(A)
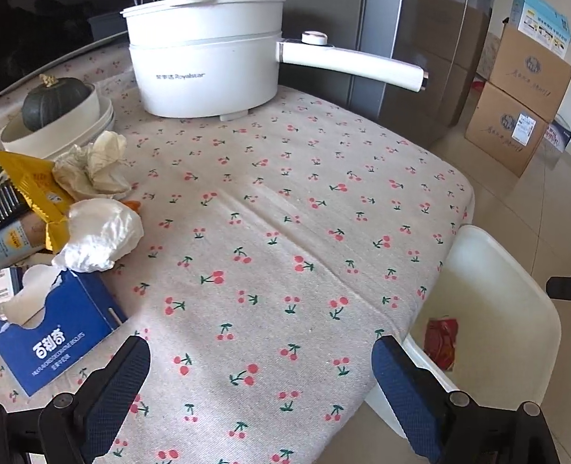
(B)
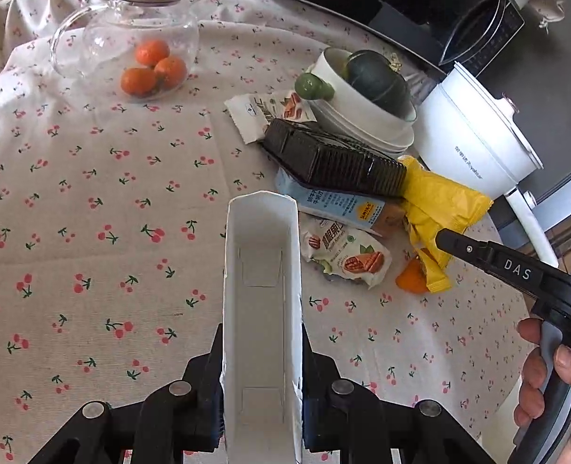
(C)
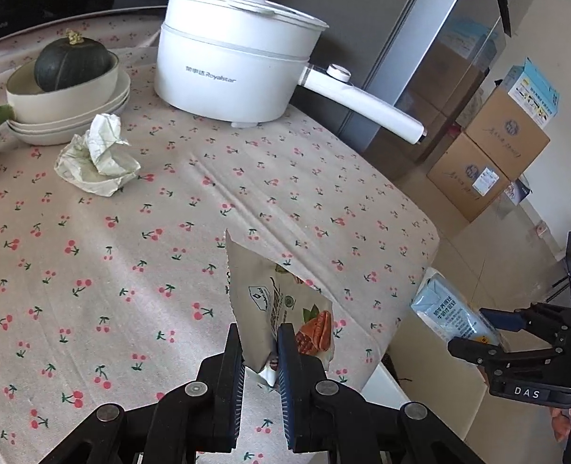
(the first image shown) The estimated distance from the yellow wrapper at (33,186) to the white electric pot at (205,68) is twenty-five centimetres.
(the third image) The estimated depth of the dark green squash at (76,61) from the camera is twenty-two centimetres.
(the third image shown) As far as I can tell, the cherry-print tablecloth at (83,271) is nineteen centimetres from the camera.
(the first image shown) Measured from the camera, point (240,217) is twenty-five centimetres away.
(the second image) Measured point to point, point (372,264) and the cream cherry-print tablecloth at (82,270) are twenty-five centimetres apart.
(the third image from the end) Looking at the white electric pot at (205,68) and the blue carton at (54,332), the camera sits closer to the blue carton.
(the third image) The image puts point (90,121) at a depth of twenty-six centimetres.
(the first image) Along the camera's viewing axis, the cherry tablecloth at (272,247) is twenty-three centimetres out.
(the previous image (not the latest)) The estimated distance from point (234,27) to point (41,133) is thirty centimetres.
